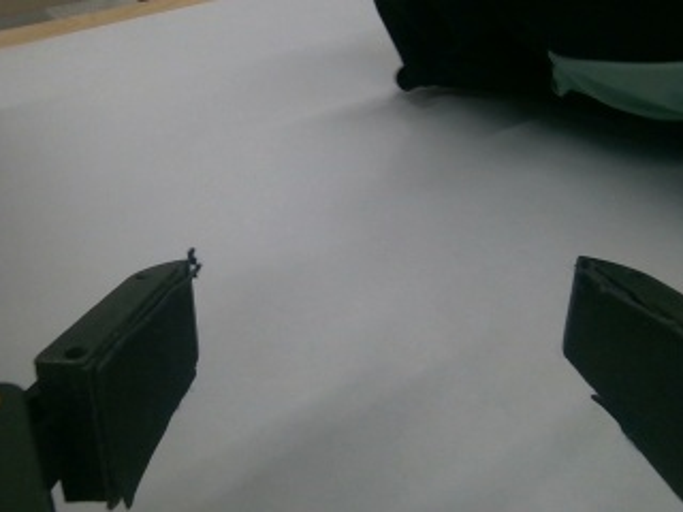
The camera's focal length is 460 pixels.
Note to self: check how much farther the point at (419, 39) is from the camera than the point at (530, 370).
By about 79 mm.
Please determine whether the point at (184, 306) is closer to the camera than the point at (325, 48).
Yes.
Depth order question: does the point at (543, 412) come after the point at (566, 176) going away from the camera?
No.
I'd like to know the distance between the point at (197, 481) and the point at (543, 412).
I get 99 mm.
What's the range from the camera to the point at (197, 481)?
Estimated at 123 mm.
